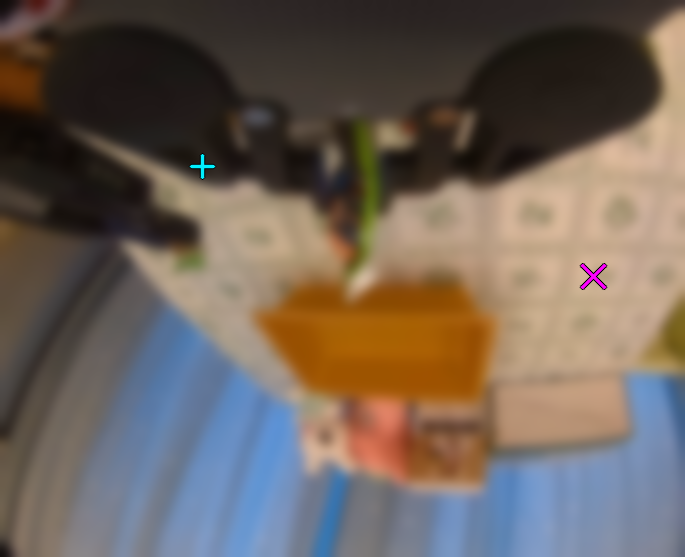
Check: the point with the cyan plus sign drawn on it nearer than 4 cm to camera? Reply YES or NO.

NO

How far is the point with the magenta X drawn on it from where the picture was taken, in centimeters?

29.9 cm

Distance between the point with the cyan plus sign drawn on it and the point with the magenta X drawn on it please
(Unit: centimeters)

39.7 cm

